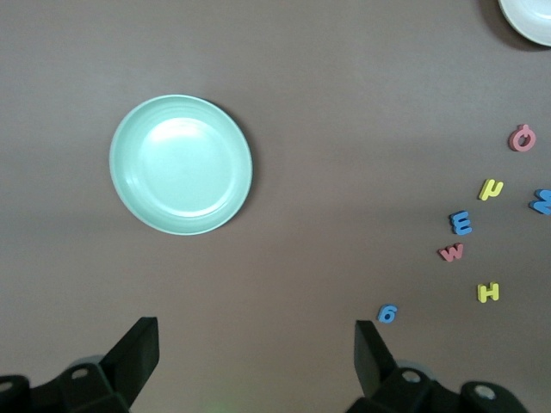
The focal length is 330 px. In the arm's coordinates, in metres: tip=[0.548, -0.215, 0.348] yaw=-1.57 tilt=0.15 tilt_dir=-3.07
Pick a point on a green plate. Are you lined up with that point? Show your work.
Green plate: at (181, 164)
Going straight down, the gripper lands at: (268, 196)
Error right in the image ≈ -0.127 m
Error up in the image ≈ 0.050 m
Image right, in the arm's axes = (cos(yaw), sin(yaw)) = (cos(-1.57), sin(-1.57)) = (0.001, -1.000)
Image up, in the arm's axes = (-sin(yaw), cos(yaw)) = (1.000, 0.001)
Move = error right × image right + error up × image up = -0.127 × (0.001, -1.000) + 0.050 × (1.000, 0.001) = (0.050, 0.127) m
New position = tip + move = (0.548, -0.215) + (0.050, 0.127) = (0.598, -0.088) m
Distance to move = √(0.050² + 0.127²) = 0.136 m
Lined up (within 0.02 m)? 0.136 ≥ 0.02, so no
